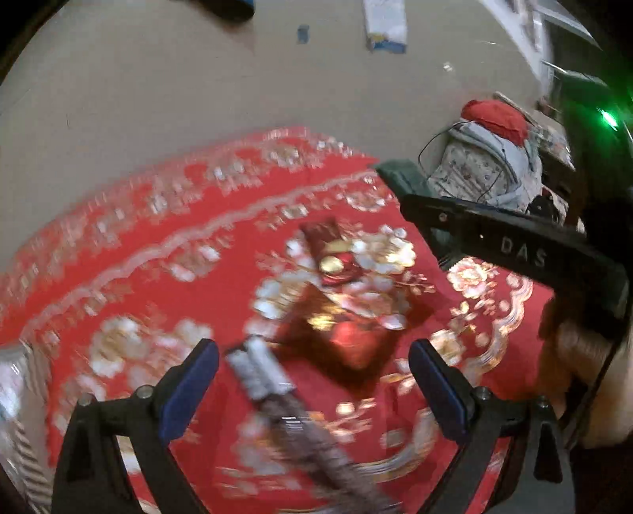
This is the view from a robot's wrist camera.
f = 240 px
Is pixel column 156, row 339 less than 60 millimetres away from where the picture was taken?

No.

So how far away from us is pixel column 204, row 186 in this picture? Roughly is fine. Don't use digits.

Three hundred thirteen millimetres.

Distance of pixel column 321, row 303 relative to pixel column 156, row 339? Roughly is fine. Don't use digits.

One hundred twenty-nine millimetres.

